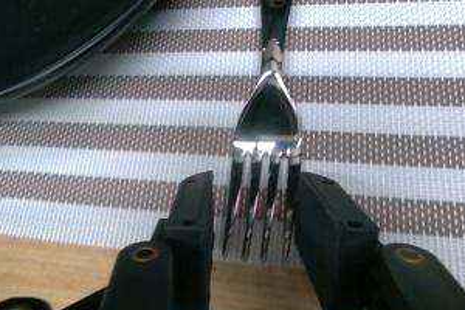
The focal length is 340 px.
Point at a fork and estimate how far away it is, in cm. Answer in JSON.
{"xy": [267, 132], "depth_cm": 9.8}
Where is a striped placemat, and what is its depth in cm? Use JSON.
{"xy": [420, 82], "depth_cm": 12.0}
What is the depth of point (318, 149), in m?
0.119
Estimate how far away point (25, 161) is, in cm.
13.9
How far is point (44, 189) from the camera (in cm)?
13.4
